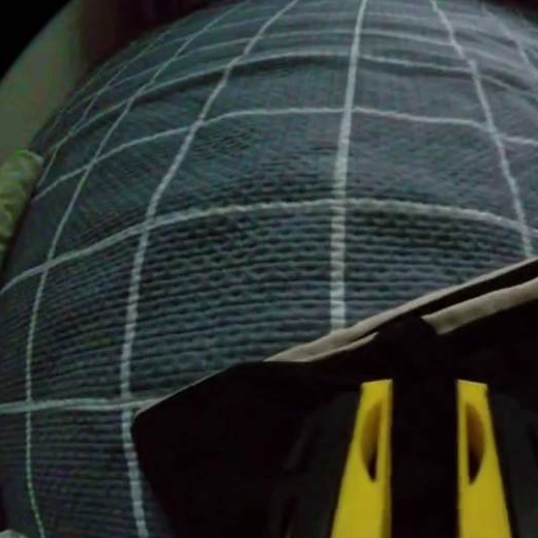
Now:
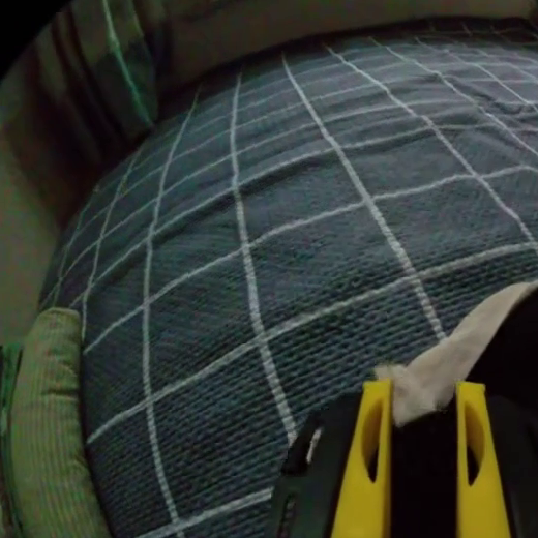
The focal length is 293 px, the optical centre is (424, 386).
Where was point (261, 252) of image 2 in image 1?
[204, 133]
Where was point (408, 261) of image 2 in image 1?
[343, 181]
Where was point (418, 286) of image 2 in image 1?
[339, 215]
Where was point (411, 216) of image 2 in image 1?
[385, 139]
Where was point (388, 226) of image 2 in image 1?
[349, 139]
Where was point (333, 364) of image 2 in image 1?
[196, 277]
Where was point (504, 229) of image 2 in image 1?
[492, 193]
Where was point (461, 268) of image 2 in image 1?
[408, 214]
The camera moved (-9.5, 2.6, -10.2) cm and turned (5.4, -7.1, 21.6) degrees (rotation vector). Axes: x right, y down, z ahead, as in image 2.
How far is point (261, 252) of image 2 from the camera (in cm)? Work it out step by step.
Match in image 1: (204, 133)
Lens distortion: too large to triangulate
Depth by eye: about 38.8 cm
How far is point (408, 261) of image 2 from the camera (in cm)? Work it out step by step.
Match in image 1: (343, 181)
Lens distortion: too large to triangulate
Depth by eye: about 38.6 cm
